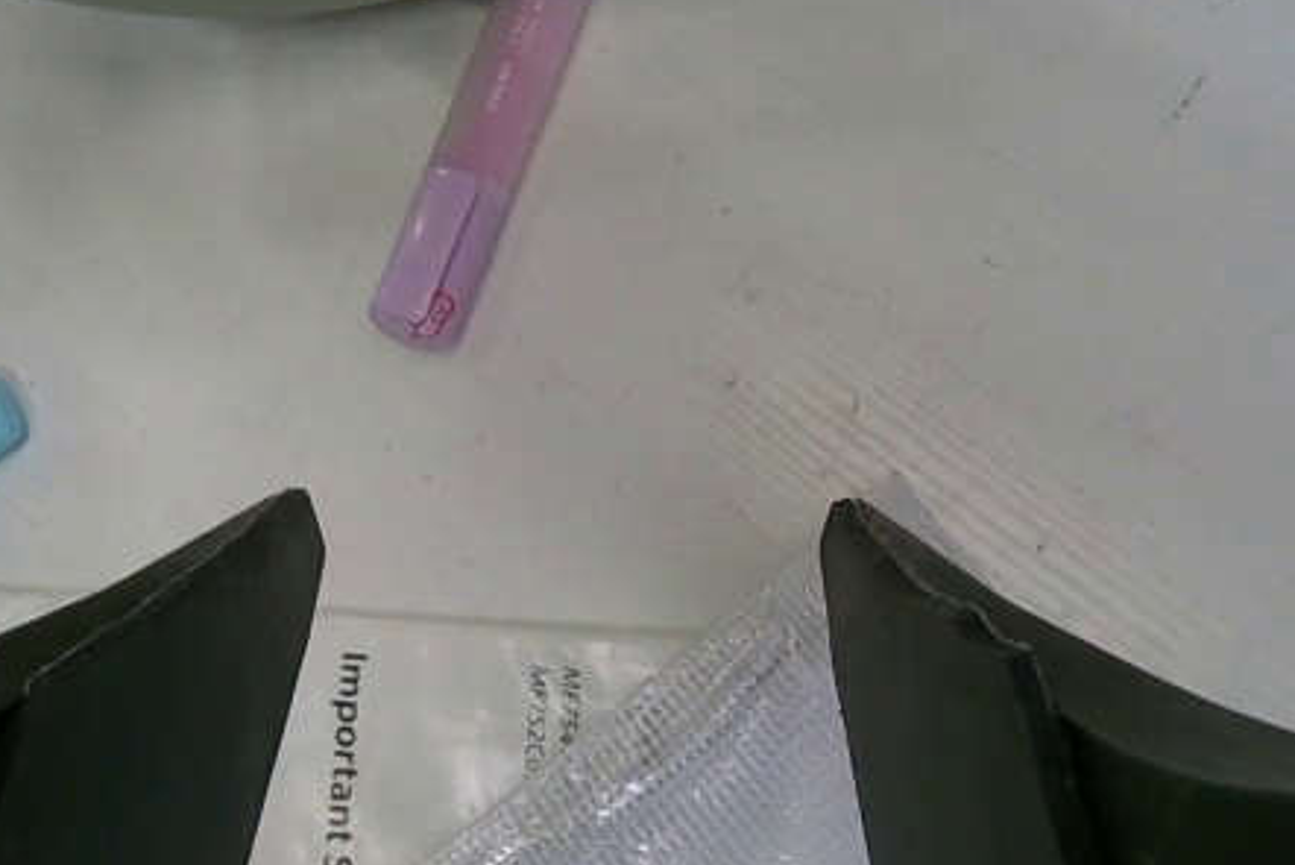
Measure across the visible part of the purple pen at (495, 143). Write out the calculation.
Real span ≈ 2.3 cm
Edge pixels: (445, 123), (529, 157)
Span in pixels = √((529 - 445)² + (157 - 123)²) = 91 px
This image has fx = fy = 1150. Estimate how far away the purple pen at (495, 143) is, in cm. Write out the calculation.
Depth = focal length × real span / span in pixels = 1150 × 2.3 / 91 = 29.1 cm
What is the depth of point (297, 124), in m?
0.320
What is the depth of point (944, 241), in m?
0.280
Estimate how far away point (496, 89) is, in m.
0.294
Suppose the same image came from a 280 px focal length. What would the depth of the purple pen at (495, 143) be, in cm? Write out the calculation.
Depth = focal length × real span / span in pixels = 280 × 2.3 / 91 = 7.1 cm
